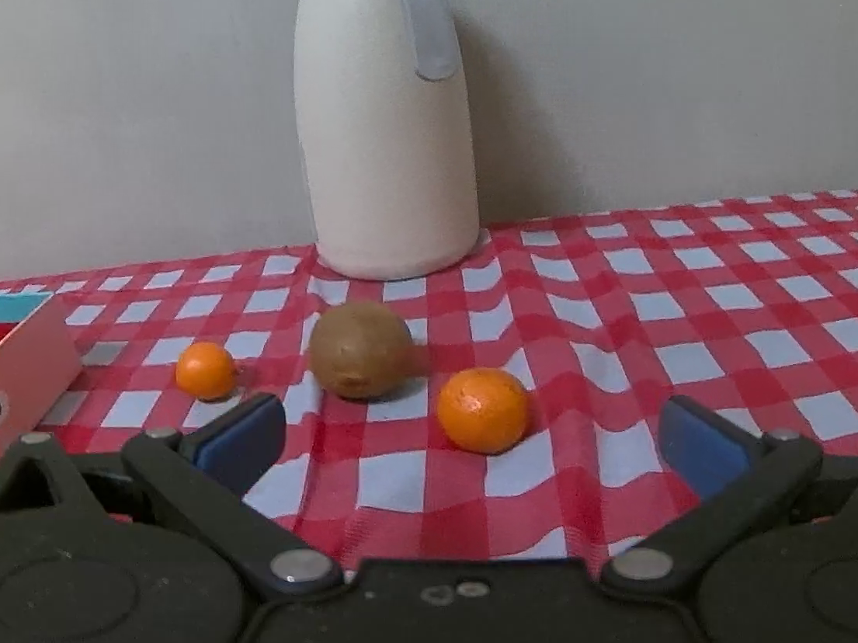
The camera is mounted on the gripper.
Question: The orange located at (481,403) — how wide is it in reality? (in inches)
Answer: The width of the orange located at (481,403) is 1.5 inches.

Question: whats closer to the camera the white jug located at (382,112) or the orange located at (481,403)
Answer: In this photo, of the white jug located at (382,112) and the orange located at (481,403), the one closer to the camera is the orange.

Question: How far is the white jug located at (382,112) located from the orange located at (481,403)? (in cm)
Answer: As the crow flies, the white jug located at (382,112) to the orange located at (481,403) is 20.7 centimeters.

